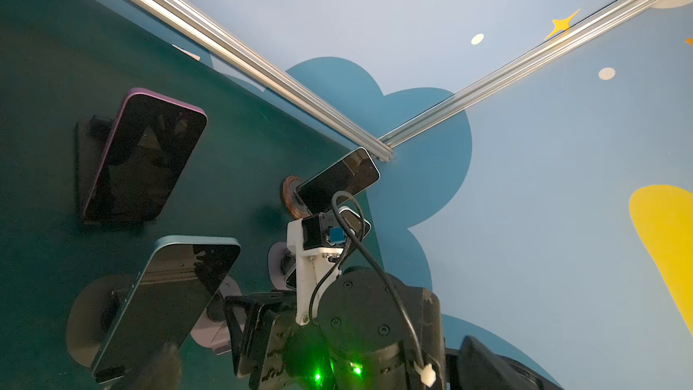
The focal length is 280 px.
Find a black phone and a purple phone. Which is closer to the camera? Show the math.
Black phone: pixel (351, 173), depth ~ 48.5 cm
Purple phone: pixel (158, 125), depth ~ 24.5 cm
Comparison: 24.5 < 48.5
Closer to the camera: purple phone
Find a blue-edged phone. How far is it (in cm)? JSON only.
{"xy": [180, 277], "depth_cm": 21.1}
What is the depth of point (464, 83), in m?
0.694
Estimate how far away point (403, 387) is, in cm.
14.0
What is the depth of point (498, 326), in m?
0.613
